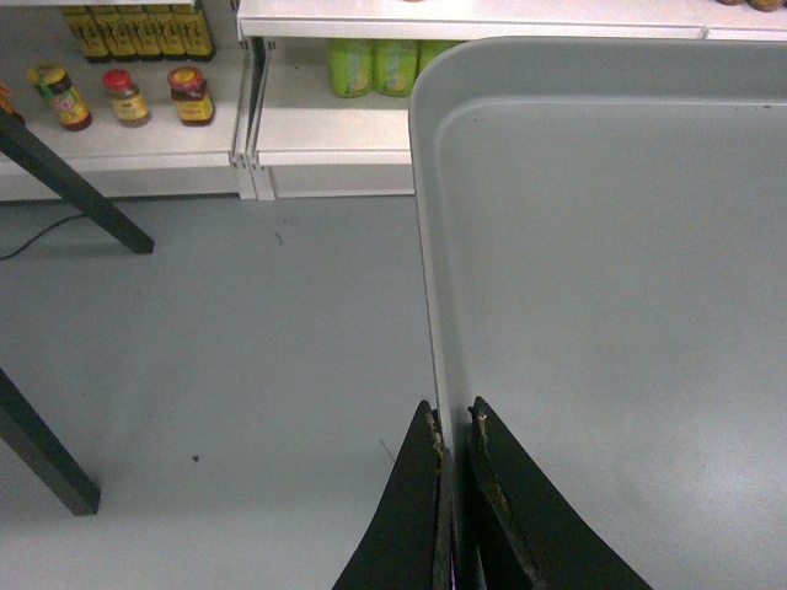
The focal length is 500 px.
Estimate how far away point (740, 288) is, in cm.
12.7
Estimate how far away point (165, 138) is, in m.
1.076
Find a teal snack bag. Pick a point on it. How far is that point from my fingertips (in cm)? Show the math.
Where the fingertips would meet: at (446, 416), depth: about 10.0 cm
Teal snack bag: at (348, 54), depth: about 108.5 cm
Forward = object depth - fingertip depth = 108.5 - 10.0 = 98.5 cm
Right of the fingertips: about -12.8 cm
Down from the fingertips: about -57.0 cm
Total distance = sqrt(forward^2 + right^2 + down^2) = sqrt(98.5^2 + (-12.8)^2 + (-57.0)^2) = 114.5 cm
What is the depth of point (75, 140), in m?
1.064
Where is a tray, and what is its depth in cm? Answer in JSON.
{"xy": [603, 177], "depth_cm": 14.5}
